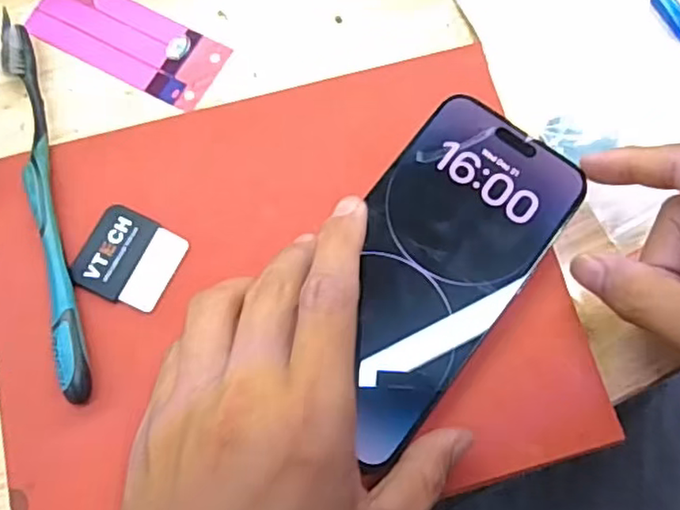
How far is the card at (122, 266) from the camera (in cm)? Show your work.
Edges: (149, 218), (102, 299)
Real size across the line of sight ≈ 4.2 cm
Apparent size = √((149 - 102)² + (299 - 218)²) = 94 px
Focal length ≈ 630 px
Depth = focal length · real size / apparent size = 630 · 4.2 / 94 = 28.1 cm
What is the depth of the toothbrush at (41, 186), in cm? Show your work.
Edges: (11, 21), (78, 406)
Real size across the line of sight ≈ 17.6 cm
Apparent size = √((78 - 11)² + (406 - 21)²) = 391 px
Depth = focal length · real size / apparent size = 630 · 17.6 / 391 = 28.4 cm
